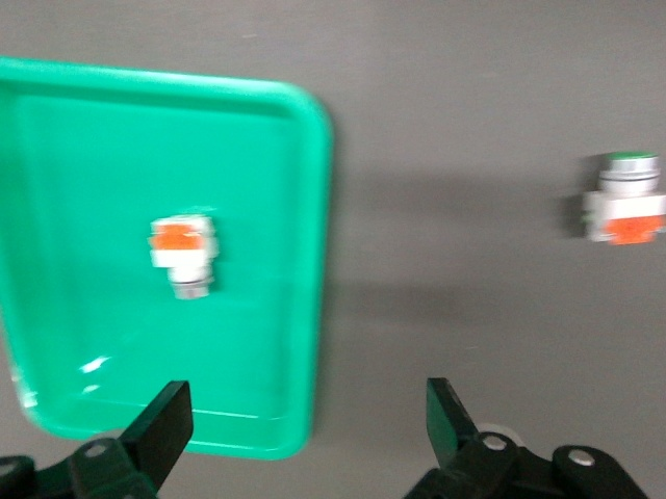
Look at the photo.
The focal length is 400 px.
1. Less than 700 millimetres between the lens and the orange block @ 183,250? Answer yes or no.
Yes
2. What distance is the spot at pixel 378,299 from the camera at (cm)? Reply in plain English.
From the viewpoint of this photo, the spot at pixel 378,299 is 34.4 centimetres away.
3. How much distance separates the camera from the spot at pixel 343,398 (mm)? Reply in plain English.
From the lens, the spot at pixel 343,398 is about 384 millimetres away.
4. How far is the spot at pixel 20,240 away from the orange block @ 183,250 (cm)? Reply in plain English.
A straight line from the spot at pixel 20,240 to the orange block @ 183,250 would be 14.5 centimetres long.
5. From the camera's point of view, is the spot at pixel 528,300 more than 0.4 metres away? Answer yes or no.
No
